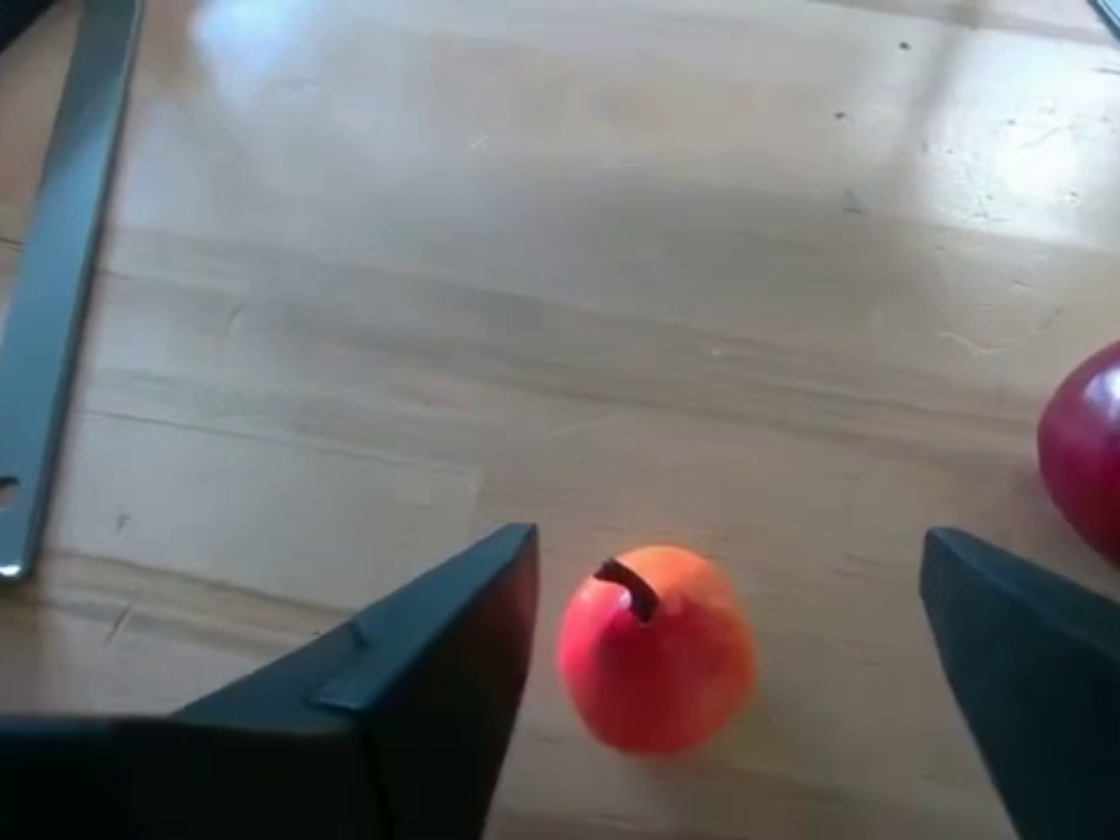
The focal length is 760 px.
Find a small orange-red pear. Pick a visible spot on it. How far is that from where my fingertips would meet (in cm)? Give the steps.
Where the fingertips would meet: pixel (730, 557), depth ≈ 11.0 cm
Small orange-red pear: pixel (652, 649), depth ≈ 11.0 cm
Forward = object depth − fingertip depth = 11.0 − 11.0 = 0.0 cm
Right of the fingertips ≈ -1.1 cm
Down from the fingertips ≈ 1.4 cm
Distance = √(forward² + right² + down²) = √(0.0² + (-1.1)² + 1.4²) = 1.8 cm
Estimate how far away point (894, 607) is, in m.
0.144
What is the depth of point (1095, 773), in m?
0.068
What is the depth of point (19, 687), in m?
0.129
